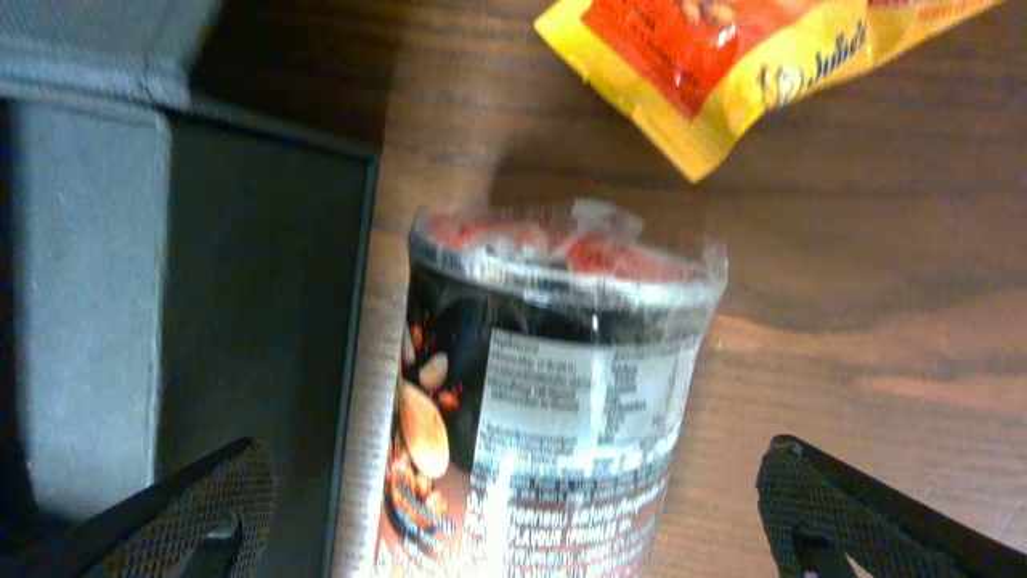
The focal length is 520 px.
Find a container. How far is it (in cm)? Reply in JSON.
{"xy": [562, 310], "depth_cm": 8.4}
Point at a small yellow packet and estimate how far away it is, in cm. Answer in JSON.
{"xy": [697, 63], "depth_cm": 11.6}
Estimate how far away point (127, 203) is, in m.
0.164
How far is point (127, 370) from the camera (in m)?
0.175
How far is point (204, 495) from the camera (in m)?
0.075
